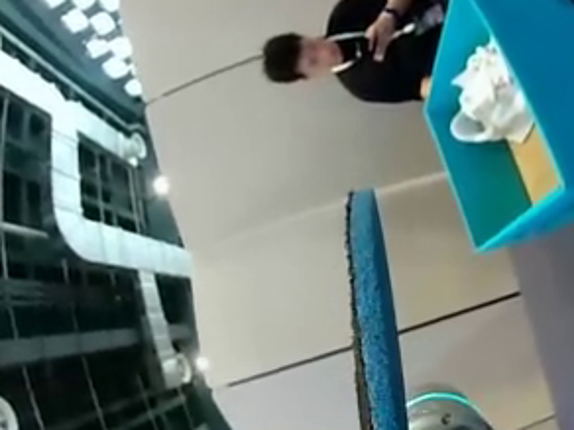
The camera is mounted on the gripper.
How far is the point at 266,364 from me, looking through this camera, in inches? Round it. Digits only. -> 66
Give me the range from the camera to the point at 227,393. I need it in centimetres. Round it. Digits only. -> 167
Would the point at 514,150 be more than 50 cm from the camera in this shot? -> Yes
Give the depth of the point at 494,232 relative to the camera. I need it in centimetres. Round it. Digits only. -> 66
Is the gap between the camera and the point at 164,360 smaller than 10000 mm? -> Yes
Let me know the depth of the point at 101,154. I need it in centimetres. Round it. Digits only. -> 537
